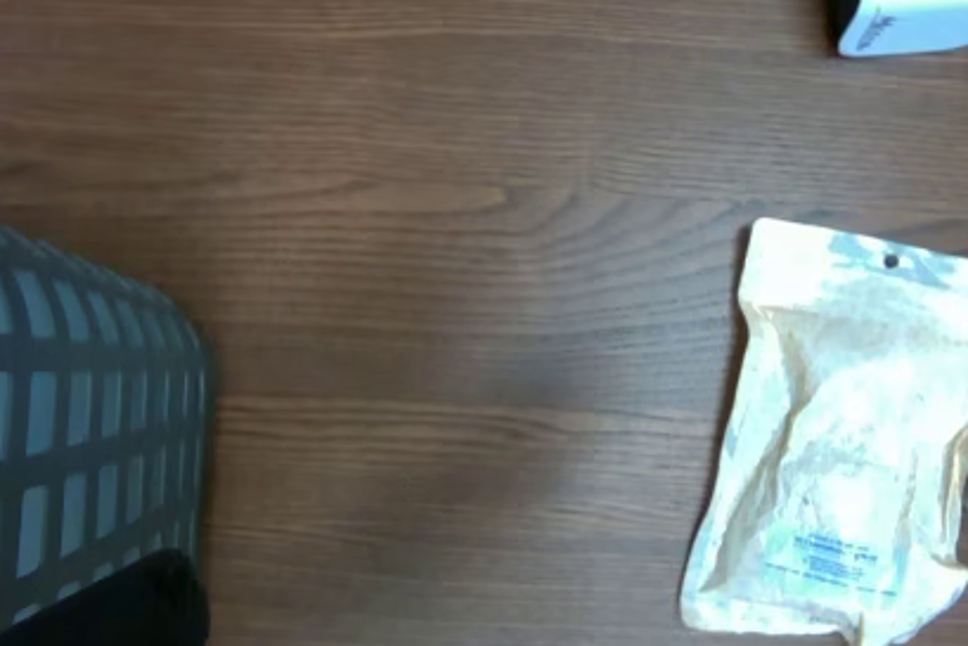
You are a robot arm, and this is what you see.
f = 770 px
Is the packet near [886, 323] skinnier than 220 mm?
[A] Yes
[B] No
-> A
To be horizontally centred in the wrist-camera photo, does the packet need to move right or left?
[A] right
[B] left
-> B
